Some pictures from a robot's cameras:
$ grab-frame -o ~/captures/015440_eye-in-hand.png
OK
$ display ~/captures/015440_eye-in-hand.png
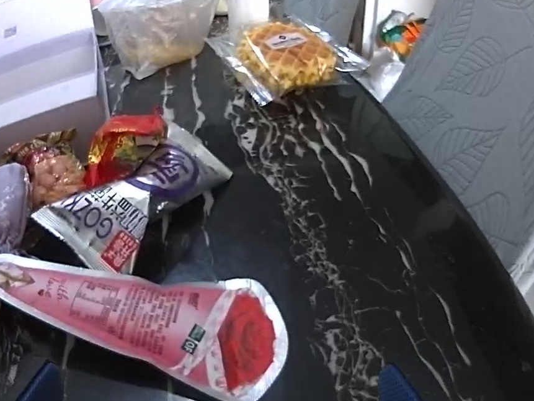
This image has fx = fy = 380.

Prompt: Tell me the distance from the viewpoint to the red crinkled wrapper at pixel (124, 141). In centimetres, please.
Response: 21.4

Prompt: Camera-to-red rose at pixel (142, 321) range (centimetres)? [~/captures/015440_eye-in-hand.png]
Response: 17.5

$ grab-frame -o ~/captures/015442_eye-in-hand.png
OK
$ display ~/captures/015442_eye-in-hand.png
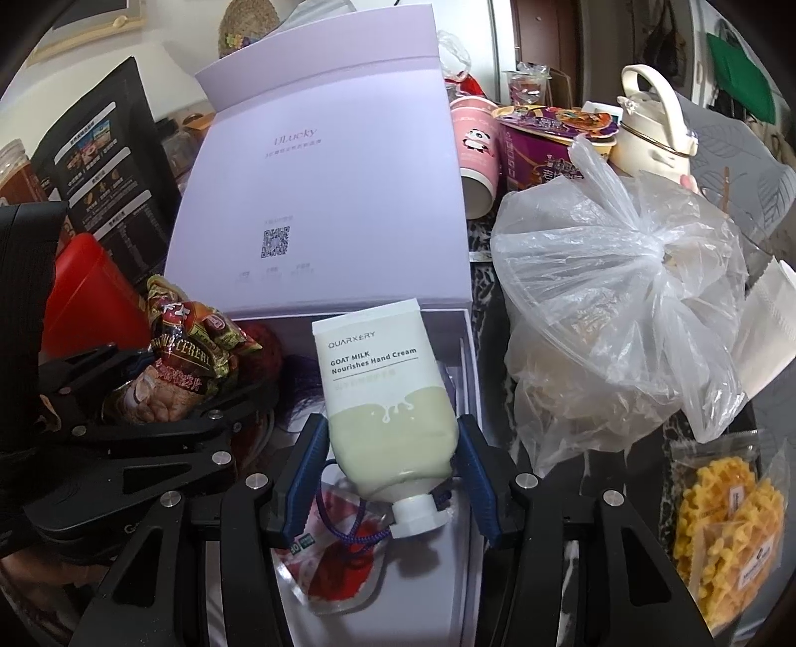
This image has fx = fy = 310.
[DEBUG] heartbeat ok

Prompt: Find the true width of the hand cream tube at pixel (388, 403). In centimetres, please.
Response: 4.7

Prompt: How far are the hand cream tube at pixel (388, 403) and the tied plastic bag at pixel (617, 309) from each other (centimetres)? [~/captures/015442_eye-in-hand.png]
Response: 9.7

